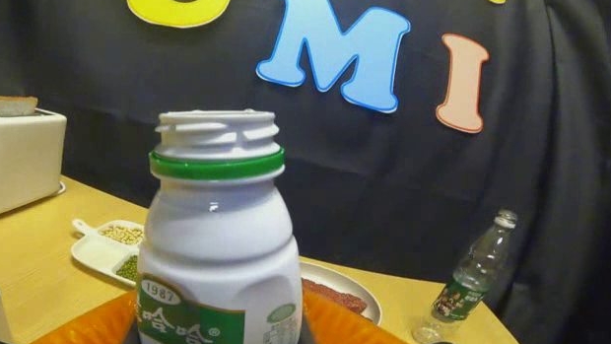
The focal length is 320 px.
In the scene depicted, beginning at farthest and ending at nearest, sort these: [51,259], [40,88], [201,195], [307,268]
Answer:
1. [40,88]
2. [307,268]
3. [51,259]
4. [201,195]

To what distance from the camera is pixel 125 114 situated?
70.9cm

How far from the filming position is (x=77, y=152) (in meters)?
0.700

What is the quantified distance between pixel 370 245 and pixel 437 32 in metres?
0.693

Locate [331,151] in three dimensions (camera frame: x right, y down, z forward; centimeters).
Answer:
(6.5, -5.6, 77.9)

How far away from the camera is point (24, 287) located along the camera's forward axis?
23.0 centimetres

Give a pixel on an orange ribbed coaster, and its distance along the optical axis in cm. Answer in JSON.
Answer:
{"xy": [88, 336], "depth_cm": 8.0}

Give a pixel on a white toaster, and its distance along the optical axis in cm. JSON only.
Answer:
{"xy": [2, 157], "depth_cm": 31.4}

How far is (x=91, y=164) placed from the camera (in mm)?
708

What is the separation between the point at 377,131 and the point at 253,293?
0.745 m

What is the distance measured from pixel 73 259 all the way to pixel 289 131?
22.14 inches

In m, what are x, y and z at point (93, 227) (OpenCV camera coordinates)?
(-0.332, 0.107, 0.428)

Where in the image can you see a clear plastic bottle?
(472, 279)

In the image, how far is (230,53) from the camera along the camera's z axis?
0.725 meters

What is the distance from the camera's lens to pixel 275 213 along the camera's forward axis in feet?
0.311

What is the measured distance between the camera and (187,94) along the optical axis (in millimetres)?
723

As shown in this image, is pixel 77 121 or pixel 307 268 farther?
pixel 77 121

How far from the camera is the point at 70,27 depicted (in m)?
0.659

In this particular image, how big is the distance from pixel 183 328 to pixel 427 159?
0.820 m

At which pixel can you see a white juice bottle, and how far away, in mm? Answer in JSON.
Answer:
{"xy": [217, 257], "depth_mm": 82}

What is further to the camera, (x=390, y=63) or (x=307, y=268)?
(x=390, y=63)
